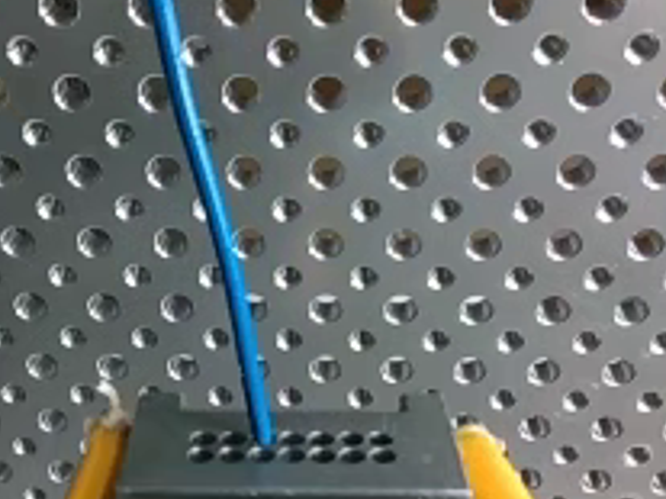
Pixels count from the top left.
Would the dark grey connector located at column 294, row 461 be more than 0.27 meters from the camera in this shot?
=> no
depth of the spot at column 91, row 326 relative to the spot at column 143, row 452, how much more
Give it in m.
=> That's about 0.146 meters.
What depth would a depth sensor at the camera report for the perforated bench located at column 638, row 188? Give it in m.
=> That's 0.241 meters.
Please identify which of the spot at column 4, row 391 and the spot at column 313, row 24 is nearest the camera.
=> That would be the spot at column 313, row 24.
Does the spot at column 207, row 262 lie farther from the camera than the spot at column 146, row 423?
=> yes
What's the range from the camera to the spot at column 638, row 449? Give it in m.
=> I'd estimate 0.287 meters.
